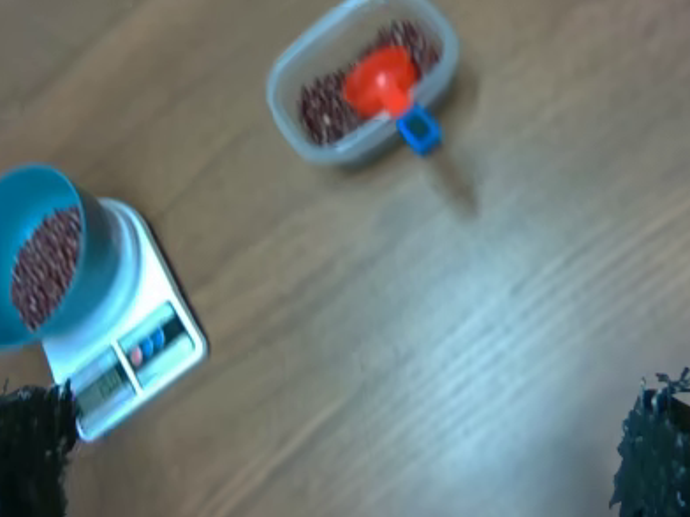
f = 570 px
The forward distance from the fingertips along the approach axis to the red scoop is 0.42m.
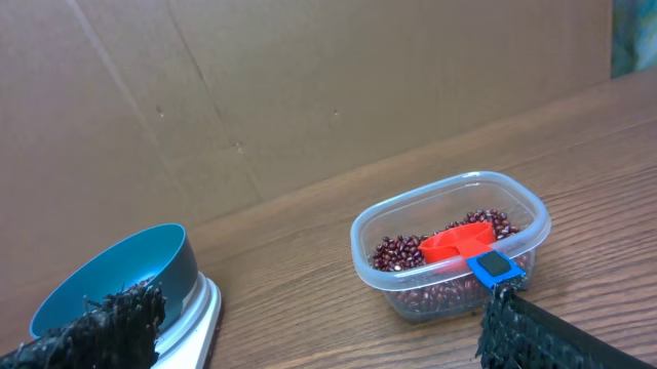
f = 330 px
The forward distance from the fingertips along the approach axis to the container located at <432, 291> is 0.13m.
